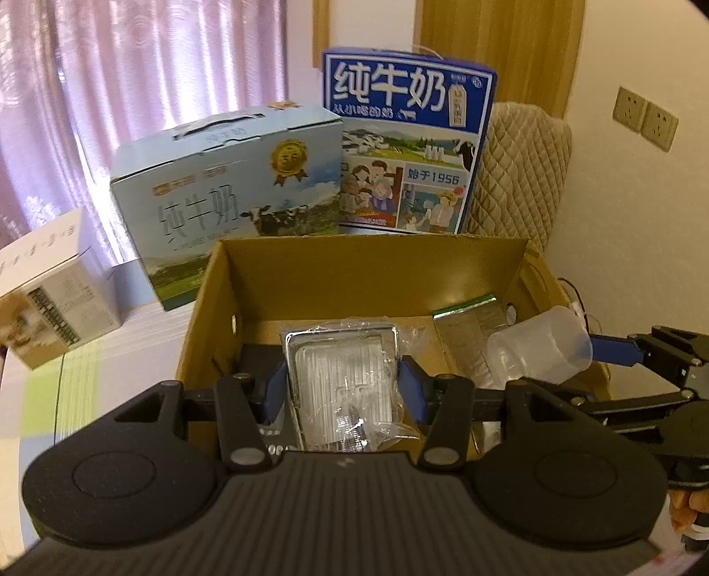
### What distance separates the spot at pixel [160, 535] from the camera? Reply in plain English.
Along the camera's viewing axis, the spot at pixel [160, 535] is 3 centimetres out.

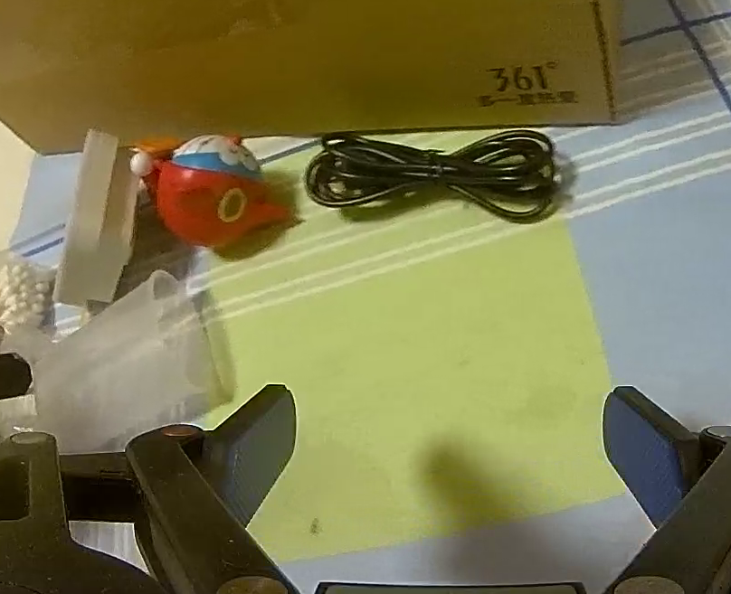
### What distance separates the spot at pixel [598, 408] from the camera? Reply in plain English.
Along the camera's viewing axis, the spot at pixel [598, 408] is 20 centimetres out.

